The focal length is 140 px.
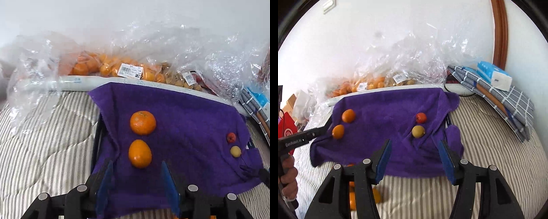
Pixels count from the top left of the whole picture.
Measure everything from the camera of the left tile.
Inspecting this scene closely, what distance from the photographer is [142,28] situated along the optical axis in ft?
1.043

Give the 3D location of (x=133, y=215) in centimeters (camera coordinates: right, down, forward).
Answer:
(-0.3, 13.2, 13.4)

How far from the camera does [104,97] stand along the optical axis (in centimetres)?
22.5

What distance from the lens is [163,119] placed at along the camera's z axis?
0.252 meters

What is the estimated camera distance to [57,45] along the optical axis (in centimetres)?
22.3

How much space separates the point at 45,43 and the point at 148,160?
0.247 m

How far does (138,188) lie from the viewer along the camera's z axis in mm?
157

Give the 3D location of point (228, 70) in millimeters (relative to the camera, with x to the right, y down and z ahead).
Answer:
(260, -120, 304)

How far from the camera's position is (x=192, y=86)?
332 mm

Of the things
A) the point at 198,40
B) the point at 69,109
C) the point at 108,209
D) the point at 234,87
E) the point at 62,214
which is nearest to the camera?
the point at 62,214

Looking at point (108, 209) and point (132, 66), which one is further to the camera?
point (132, 66)

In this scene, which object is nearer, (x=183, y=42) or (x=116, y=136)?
(x=116, y=136)

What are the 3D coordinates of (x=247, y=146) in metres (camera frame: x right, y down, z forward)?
(0.265, 0.075, 0.228)

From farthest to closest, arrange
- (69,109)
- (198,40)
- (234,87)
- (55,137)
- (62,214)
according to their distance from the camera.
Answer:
(198,40)
(234,87)
(69,109)
(55,137)
(62,214)

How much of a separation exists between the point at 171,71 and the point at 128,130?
208 millimetres

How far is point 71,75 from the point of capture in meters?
0.281

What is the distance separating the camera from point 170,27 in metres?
0.324

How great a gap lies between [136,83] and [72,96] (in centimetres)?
13.7

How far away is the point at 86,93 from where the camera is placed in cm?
28.4

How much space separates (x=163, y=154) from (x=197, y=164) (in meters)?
0.063

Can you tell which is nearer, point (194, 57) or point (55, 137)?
point (55, 137)

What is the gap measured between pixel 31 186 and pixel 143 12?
0.450 metres

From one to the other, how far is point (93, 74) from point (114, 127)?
0.600 feet
